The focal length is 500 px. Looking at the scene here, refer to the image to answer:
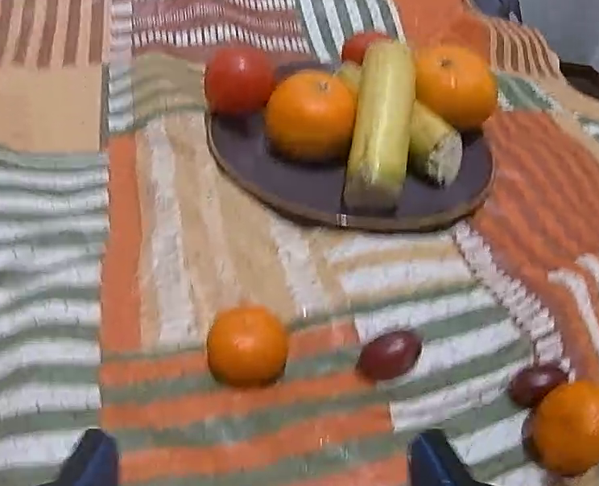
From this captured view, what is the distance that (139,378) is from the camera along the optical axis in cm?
20.1

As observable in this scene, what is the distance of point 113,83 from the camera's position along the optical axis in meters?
0.378

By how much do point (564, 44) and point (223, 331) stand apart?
7.362 feet

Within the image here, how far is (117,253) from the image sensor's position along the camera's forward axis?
25.2 centimetres

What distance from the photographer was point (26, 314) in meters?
0.216

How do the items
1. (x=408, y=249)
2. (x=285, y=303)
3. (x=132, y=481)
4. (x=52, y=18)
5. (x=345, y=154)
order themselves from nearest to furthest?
1. (x=132, y=481)
2. (x=285, y=303)
3. (x=408, y=249)
4. (x=345, y=154)
5. (x=52, y=18)

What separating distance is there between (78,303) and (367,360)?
141mm

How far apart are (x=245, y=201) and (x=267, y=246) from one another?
3.5cm

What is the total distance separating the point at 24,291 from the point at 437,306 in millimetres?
211

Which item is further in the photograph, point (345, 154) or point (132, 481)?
point (345, 154)

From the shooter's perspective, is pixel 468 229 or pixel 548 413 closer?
pixel 548 413

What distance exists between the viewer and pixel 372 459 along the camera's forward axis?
0.588ft

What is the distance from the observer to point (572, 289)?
0.232 meters

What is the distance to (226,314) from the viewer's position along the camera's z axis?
204 millimetres

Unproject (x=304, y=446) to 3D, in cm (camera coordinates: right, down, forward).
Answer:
(0.3, 8.0, 18.3)

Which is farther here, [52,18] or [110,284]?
[52,18]

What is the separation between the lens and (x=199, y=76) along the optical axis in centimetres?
39.2

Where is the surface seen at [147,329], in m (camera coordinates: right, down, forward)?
(-0.070, 0.039, 0.220)

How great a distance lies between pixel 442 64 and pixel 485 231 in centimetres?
12.3

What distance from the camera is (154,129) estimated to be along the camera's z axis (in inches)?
13.03

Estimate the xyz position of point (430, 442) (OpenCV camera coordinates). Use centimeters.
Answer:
(2.9, 4.2, 9.7)

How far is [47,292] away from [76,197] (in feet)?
0.268

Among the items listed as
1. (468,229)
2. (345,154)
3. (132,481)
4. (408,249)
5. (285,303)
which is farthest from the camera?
(345,154)
